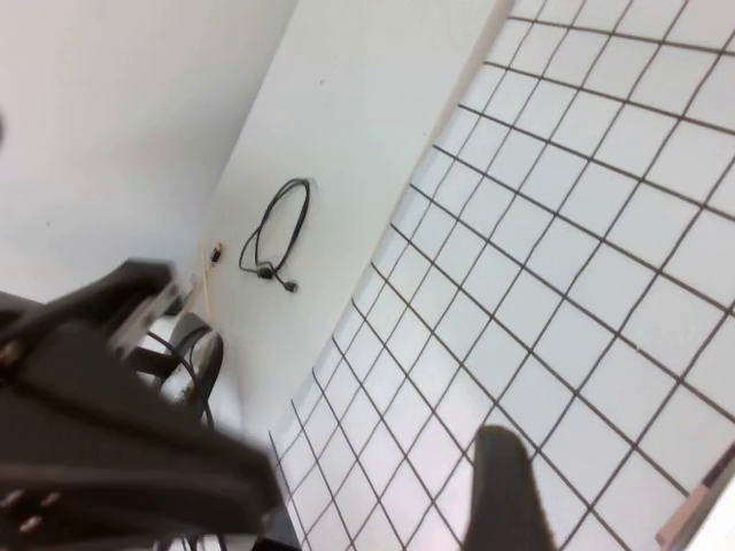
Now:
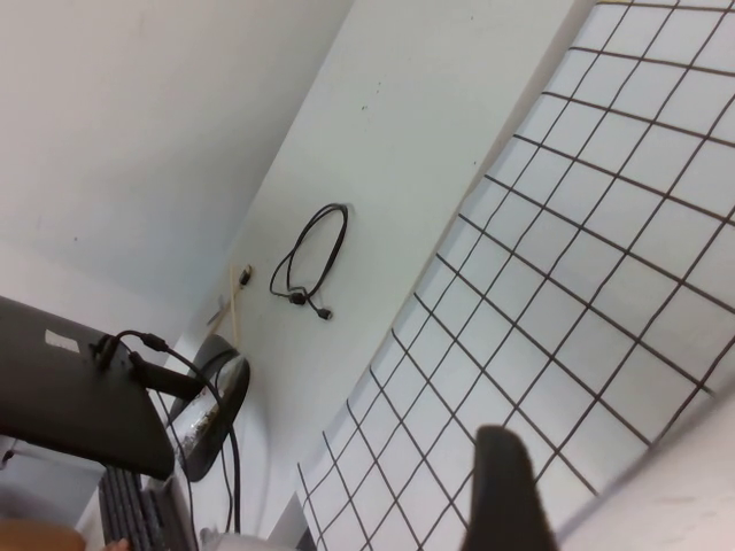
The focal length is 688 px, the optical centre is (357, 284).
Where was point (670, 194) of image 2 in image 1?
[593, 157]
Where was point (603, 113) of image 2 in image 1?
[536, 81]
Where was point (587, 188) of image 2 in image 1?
[522, 154]
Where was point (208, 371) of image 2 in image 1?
[182, 348]
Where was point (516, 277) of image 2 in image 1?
[461, 242]
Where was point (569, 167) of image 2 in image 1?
[506, 134]
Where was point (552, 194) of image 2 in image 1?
[492, 161]
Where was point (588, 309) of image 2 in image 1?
[523, 269]
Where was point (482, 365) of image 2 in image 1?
[432, 328]
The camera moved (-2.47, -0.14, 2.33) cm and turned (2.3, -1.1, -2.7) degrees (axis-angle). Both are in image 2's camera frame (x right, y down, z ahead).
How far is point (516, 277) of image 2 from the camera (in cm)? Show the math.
In image 1: (461, 242)
Lens distortion: small
Without the rotation = (461, 242) rotated by (-2.3, 1.1, 2.7) degrees = (476, 275)
Shift in x = 476 - 516 = -40 px
Pixels from centre = 476 - 357 = 119 px
Depth = (focal length * move right - pixels from centre * move ahead) / shift = (688 * (-2.47) - 119 * 2.33) / (-40) = (-1699.36 - 277.27) / (-40) = -1976.63 / (-40) = 49.4 cm
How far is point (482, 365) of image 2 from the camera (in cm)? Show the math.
In image 1: (432, 328)
Lens distortion: small
Without the rotation = (432, 328) rotated by (-2.3, 1.1, 2.7) degrees = (443, 360)
Shift in x = 443 - 482 = -39 px
Pixels from centre = 443 - 357 = 86 px
Depth = (focal length * move right - pixels from centre * move ahead) / shift = (688 * (-2.47) - 86 * 2.33) / (-39) = (-1699.36 - 200.38) / (-39) = -1899.74 / (-39) = 48.7 cm
